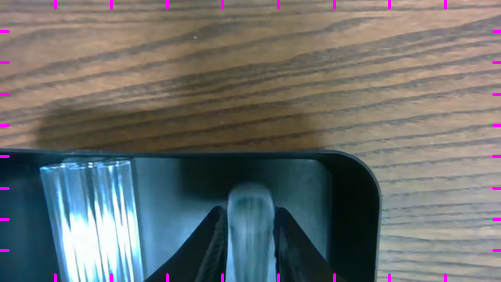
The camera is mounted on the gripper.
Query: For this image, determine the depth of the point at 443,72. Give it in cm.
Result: 14.8 centimetres.
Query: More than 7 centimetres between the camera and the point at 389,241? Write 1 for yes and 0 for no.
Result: 1
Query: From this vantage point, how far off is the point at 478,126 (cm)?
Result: 15.0 centimetres.
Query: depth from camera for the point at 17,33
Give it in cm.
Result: 15.4 centimetres.
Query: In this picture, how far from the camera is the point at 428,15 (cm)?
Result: 14.6 centimetres.
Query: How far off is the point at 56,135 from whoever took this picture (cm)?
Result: 15.7 centimetres.
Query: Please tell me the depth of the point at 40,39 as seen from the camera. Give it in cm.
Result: 15.3 centimetres.
